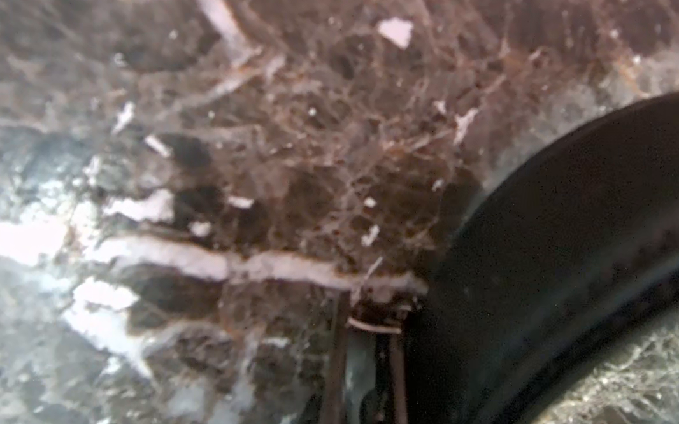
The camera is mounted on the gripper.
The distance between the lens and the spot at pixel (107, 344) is 8.5 centimetres.
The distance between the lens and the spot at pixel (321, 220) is 8.4 centimetres.
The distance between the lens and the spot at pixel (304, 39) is 7.0 centimetres.
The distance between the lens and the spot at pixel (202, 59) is 6.9 centimetres.
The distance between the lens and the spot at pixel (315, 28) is 7.0 centimetres.
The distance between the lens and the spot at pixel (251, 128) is 7.5 centimetres.
